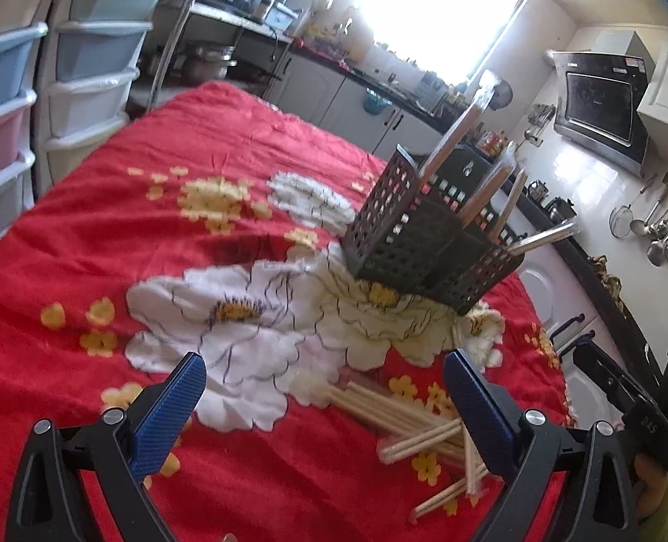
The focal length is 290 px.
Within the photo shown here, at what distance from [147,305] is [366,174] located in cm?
43.3

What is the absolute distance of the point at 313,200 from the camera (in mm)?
332

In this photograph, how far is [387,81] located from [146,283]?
2444 mm

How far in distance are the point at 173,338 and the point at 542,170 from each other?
7.093 ft

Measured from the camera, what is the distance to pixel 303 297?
0.745 ft

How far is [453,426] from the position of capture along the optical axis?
0.640 feet

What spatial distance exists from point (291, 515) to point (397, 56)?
2.631 m

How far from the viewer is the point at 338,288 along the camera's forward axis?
252 mm

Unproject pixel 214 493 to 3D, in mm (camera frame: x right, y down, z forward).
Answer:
(-55, 105, 100)

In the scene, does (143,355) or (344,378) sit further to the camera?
(344,378)

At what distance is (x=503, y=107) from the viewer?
1886mm

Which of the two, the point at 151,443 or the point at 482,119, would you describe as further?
the point at 482,119

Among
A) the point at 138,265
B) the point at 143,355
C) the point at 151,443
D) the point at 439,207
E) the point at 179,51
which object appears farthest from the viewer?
the point at 179,51

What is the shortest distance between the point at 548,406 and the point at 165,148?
60.1cm

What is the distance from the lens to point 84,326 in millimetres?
116

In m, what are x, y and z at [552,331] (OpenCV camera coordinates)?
(0.560, 0.148, 0.585)

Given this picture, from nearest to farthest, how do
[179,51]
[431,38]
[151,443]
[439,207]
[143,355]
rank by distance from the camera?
[151,443], [143,355], [439,207], [179,51], [431,38]

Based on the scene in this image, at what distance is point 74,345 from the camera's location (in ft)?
0.356

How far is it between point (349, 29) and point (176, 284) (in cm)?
244.3

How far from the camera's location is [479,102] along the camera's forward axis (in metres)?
0.163

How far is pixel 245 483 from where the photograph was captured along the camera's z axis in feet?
0.366

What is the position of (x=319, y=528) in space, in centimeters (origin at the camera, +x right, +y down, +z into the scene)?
(-0.5, 13.4, 10.8)

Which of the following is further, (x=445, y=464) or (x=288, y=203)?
(x=288, y=203)
